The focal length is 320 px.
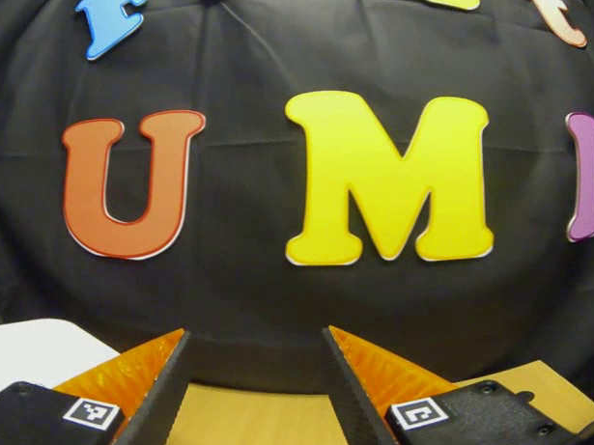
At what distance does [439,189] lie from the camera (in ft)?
1.38

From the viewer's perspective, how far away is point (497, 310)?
16.67 inches

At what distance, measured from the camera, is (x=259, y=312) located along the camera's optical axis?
455mm

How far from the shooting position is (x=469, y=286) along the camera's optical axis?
41.9 cm

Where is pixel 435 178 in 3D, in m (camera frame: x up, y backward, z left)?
(0.072, -0.421, -0.206)

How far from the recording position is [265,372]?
0.47 meters

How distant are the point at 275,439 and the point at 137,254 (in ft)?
1.42

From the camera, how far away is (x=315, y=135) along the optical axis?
438 mm

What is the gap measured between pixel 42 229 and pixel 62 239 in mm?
63

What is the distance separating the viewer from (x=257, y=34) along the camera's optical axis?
1.483ft

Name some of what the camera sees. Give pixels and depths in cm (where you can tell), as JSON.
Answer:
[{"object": "white garbage bin", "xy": [10, 358]}, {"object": "black cloth wall", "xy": [229, 296], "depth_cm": 45.7}]

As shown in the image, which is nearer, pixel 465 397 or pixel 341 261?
pixel 465 397

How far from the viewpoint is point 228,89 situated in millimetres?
455

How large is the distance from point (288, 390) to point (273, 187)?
1.330ft

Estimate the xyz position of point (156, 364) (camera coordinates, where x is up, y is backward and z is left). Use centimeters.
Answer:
(-6.6, -10.2, 5.4)

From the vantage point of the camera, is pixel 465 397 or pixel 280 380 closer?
pixel 465 397

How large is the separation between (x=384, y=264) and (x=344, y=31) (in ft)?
1.47

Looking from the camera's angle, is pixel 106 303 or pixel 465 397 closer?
pixel 465 397
